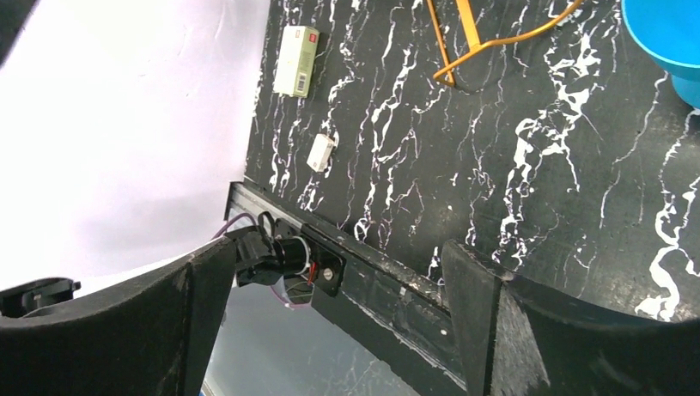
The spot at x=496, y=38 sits 41 cm from the camera.
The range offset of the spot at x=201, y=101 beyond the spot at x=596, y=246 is 41 cm.
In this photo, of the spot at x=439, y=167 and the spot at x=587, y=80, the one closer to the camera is the spot at x=587, y=80.
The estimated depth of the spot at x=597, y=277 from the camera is 34 cm.
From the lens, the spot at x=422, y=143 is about 48 cm away.
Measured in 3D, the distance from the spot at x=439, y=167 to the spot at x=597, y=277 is 20 cm.
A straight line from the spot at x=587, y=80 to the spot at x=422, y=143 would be 19 cm long.
